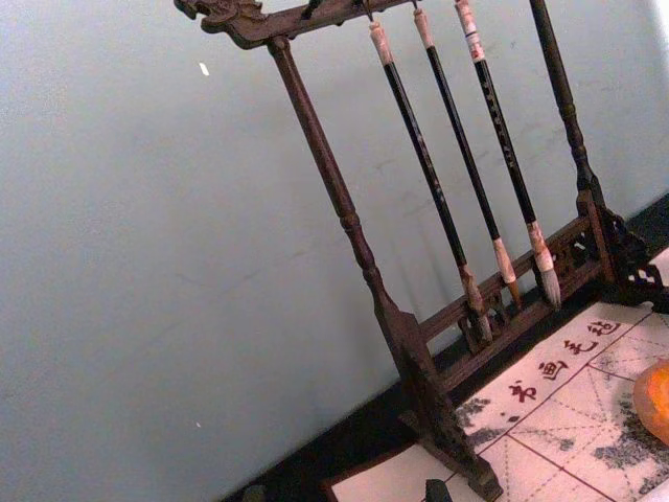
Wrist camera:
Depth reading at the spot at pixel [145, 407], in cm?
Answer:
35.6cm
Calculate the distance from the spot at pixel [516, 477] to the spot at pixel [54, 90]. I need it in cm.
Answer:
39.5cm
Range to the spot at pixel [54, 90], in cm?
Answer:
30.1cm
Between the spot at pixel [516, 477] and the spot at pixel [153, 93], what's closest to the camera?
Answer:
The spot at pixel [516, 477]
distance from camera to the spot at pixel [373, 95], in cm?
Answer:
38.7cm
What's the camera depth reading for the spot at pixel [458, 302], in cm?
Answer:
28.9cm
